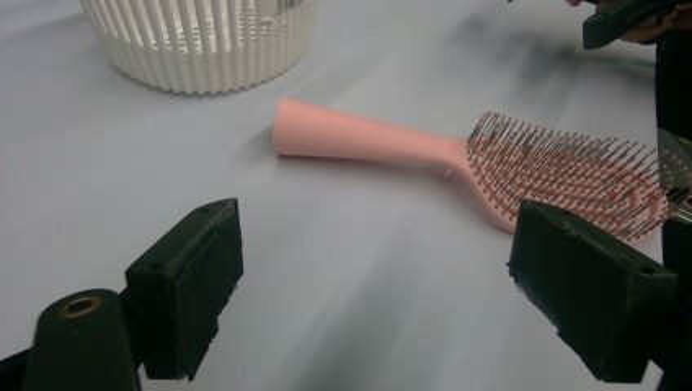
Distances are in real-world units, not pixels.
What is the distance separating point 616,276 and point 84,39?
0.32 m

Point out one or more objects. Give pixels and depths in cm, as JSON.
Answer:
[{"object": "basket", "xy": [199, 41], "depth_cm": 19.4}]

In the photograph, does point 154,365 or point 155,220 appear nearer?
point 154,365

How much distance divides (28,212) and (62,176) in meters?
0.02

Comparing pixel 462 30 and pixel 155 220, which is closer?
pixel 155 220

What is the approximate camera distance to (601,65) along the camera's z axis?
0.34 m

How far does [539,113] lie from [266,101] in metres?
0.21

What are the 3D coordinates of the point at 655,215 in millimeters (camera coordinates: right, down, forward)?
(170, 11, 194)

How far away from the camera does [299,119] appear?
184mm

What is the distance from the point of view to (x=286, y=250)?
0.548 feet

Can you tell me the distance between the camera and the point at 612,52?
0.36 m

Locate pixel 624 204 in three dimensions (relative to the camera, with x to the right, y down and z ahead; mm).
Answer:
(159, 5, 200)

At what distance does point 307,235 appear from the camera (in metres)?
0.17

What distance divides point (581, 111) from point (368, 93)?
17.7 cm

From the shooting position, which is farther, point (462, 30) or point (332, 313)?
point (462, 30)

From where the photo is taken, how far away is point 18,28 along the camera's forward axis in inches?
9.48

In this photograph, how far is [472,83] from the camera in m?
0.28

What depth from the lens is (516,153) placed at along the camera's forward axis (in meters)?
0.21
